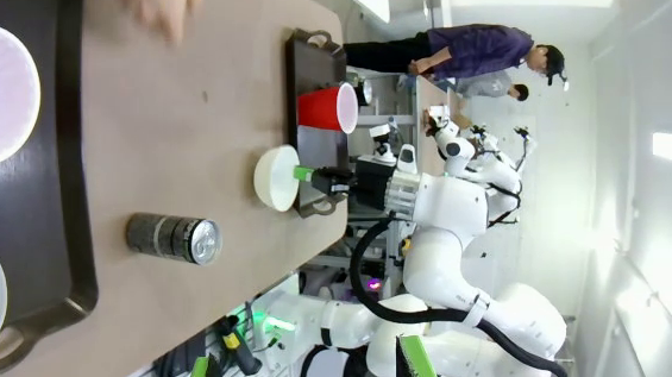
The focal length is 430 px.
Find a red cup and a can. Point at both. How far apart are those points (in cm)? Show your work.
Red cup: pixel (330, 108), depth ≈ 94.0 cm
Can: pixel (189, 239), depth ≈ 49.8 cm
Gap across the image ≈ 33.0 cm
Depth gap = 94.0 - 49.8 = 44.2 cm
Straight-line distance = sqrt(gap across the image^2 + depth gap^2) = sqrt(33.0^2 + 44.2^2) = 55.2 cm
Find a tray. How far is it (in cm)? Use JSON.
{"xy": [23, 203], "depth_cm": 40.3}
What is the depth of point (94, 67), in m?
0.480
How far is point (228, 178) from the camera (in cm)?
78.3
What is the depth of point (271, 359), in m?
1.314
